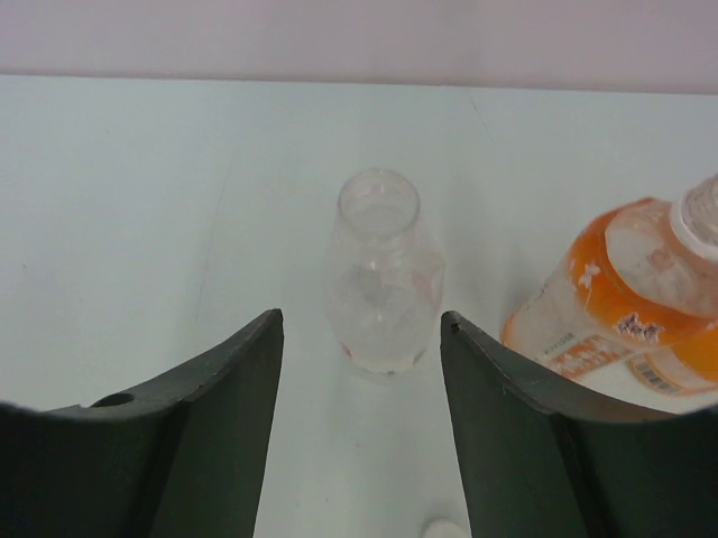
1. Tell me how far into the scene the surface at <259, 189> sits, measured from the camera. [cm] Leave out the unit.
42.5
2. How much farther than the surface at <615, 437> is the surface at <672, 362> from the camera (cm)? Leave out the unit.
24.4
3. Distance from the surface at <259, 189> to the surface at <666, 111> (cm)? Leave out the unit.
42.0
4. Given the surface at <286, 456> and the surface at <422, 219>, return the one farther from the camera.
surface at <422, 219>
